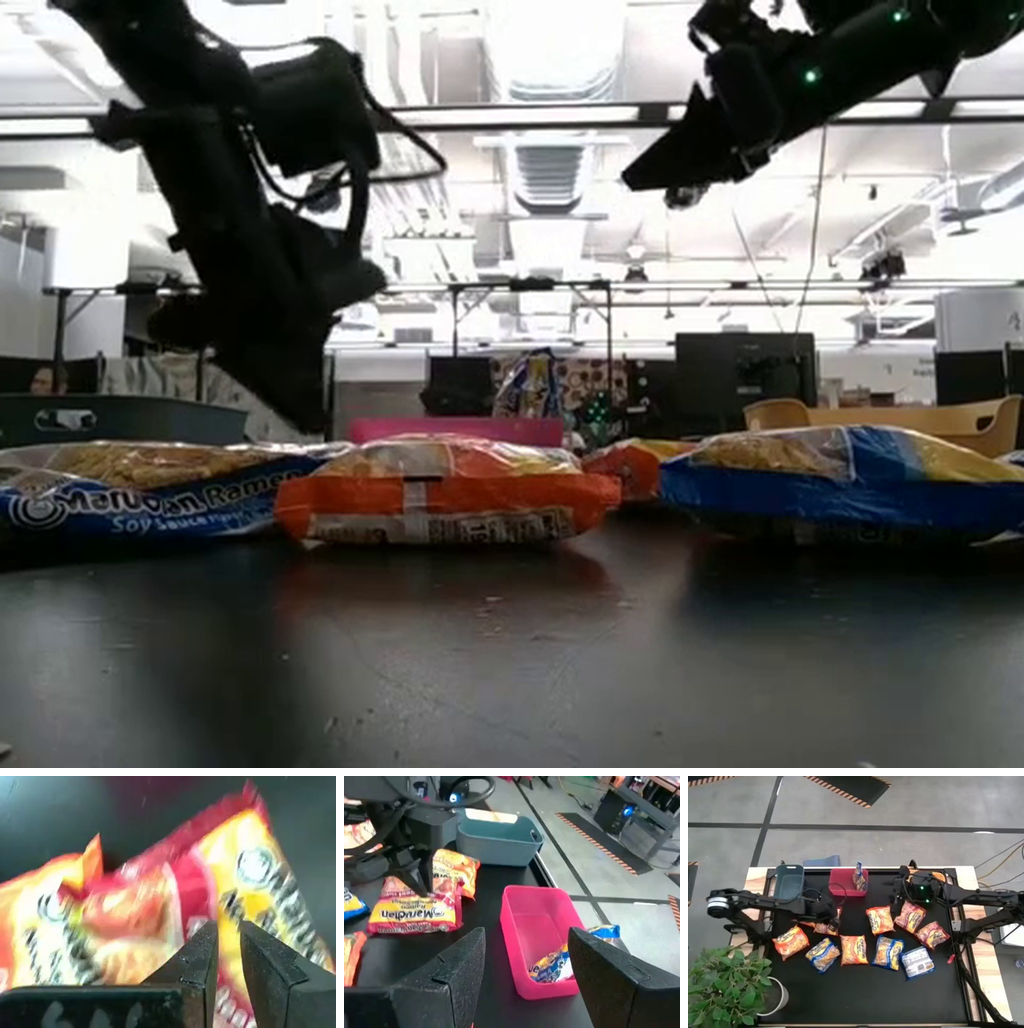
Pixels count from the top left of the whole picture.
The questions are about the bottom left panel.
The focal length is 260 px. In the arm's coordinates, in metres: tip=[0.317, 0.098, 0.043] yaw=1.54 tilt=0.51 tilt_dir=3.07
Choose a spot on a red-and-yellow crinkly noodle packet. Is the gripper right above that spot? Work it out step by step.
Red-and-yellow crinkly noodle packet: pixel (269, 900)
Where the gripper would land: (228, 931)
Offset right in the picture ~ 0.019 m
Offset up in the picture ~ 0.014 m
Picture right, in the arm's axes = (cos(yaw), sin(yaw)) = (cos(1.54), sin(1.54)) = (0.031, 1.000)
Picture up, in the arm's axes = (-sin(yaw), cos(yaw)) = (-1.000, 0.031)
Move = offset right * picture right + offset up * picture up = 0.019 * (0.031, 1.000) + 0.014 * (-1.000, 0.031) = (-0.013, 0.019) m
New position = tip + move = (0.317, 0.098) + (-0.013, 0.019) = (0.304, 0.117) m
Length of the move = sqrt((-0.013)**2 + 0.019**2) = 0.023 m
Lined up (within 0.02 m)? 0.023 >= 0.02, so no
